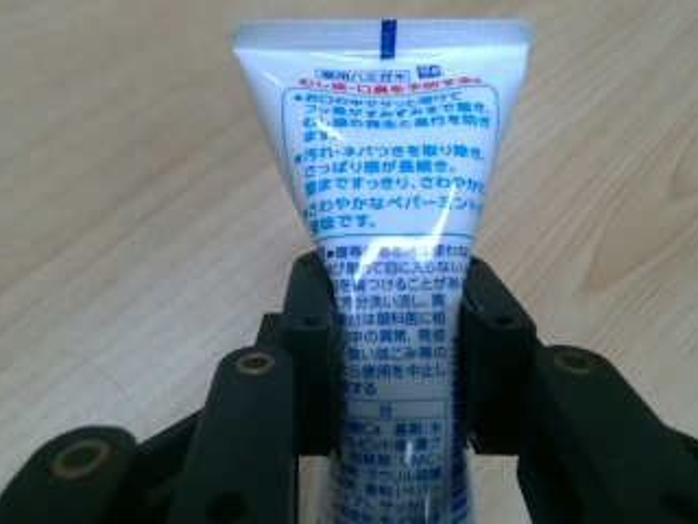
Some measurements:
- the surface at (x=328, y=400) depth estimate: 0.078 m
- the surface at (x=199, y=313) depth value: 0.160 m
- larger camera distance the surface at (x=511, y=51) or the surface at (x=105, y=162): the surface at (x=105, y=162)
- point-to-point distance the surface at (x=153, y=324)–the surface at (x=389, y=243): 0.106 m
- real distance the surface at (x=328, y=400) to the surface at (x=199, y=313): 0.095 m
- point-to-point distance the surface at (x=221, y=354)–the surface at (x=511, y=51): 0.122 m
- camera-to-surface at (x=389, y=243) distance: 0.085 m
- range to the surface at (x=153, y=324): 0.157 m
